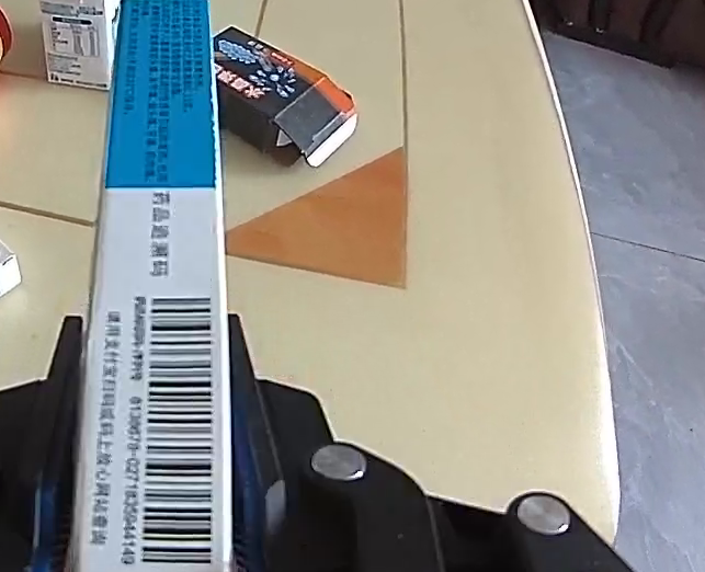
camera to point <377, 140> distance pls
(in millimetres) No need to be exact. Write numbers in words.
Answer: three hundred eighty-six millimetres
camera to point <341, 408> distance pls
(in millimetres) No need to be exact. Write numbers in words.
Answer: two hundred ninety millimetres
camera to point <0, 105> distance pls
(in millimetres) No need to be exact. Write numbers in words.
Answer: three hundred thirty-eight millimetres
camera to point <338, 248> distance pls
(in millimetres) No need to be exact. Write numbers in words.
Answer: three hundred thirty-six millimetres
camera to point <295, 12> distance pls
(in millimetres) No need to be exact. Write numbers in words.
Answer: four hundred forty-four millimetres
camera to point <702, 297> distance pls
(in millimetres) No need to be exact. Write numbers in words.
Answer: one thousand thirty-six millimetres
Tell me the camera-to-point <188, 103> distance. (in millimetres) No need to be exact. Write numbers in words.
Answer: one hundred eight millimetres
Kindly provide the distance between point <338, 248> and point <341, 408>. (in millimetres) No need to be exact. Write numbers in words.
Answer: eighty-five millimetres
